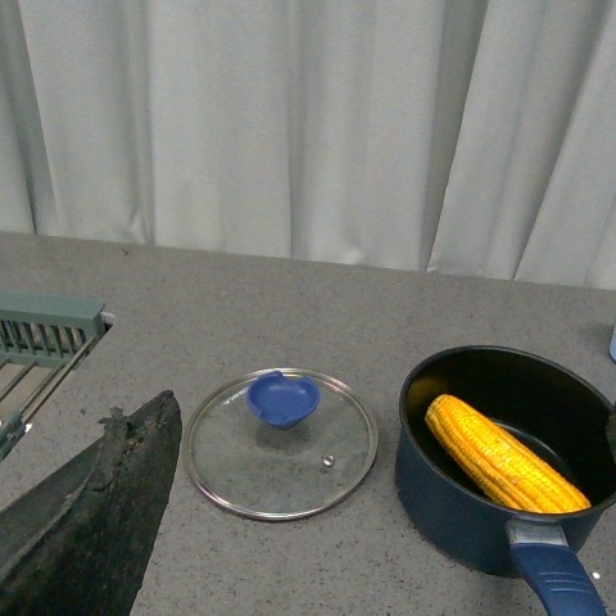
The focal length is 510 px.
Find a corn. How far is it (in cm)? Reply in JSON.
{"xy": [499, 462], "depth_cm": 37.1}
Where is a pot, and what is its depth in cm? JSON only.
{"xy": [533, 397], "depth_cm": 44.7}
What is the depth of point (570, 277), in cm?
72.5
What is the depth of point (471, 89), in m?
0.584
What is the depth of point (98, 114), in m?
0.652
